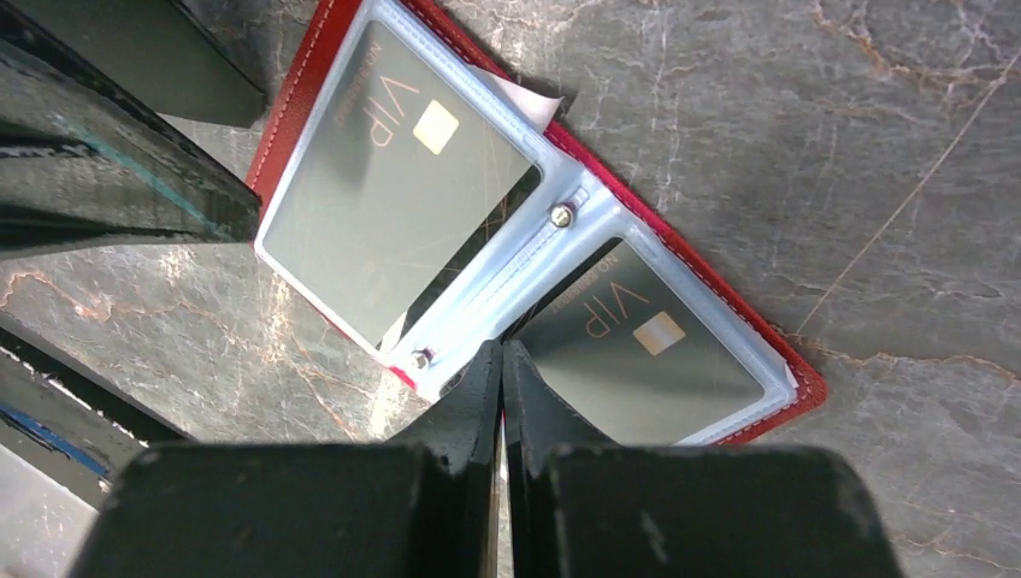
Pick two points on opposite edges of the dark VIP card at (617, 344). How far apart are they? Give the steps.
True span: about 5.4 cm
Opposite edges: (562, 285), (697, 430)
Apparent span = sqrt((697 - 562)^2 + (430 - 285)^2) = 198 px
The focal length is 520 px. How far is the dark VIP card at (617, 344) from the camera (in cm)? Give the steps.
Distance from the camera = focal length * true span / apparent span = 520 * 5.4 / 198 = 14.2 cm
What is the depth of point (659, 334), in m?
0.132
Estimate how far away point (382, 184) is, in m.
0.147
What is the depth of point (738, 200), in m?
0.117
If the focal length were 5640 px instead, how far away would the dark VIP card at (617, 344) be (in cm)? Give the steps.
Distance from the camera = focal length * true span / apparent span = 5640 * 5.4 / 198 = 153.8 cm
